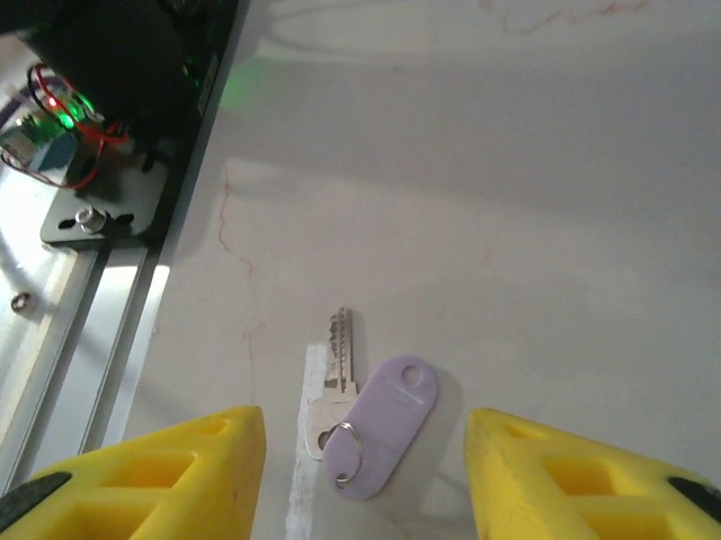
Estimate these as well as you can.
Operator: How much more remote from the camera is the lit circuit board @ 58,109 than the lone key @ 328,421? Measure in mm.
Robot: Something like 100mm.
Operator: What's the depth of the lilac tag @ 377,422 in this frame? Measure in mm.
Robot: That's 142mm.
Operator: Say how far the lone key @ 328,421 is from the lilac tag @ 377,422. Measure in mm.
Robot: About 18mm apart.
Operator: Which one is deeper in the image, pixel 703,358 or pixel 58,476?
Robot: Pixel 703,358 is farther.
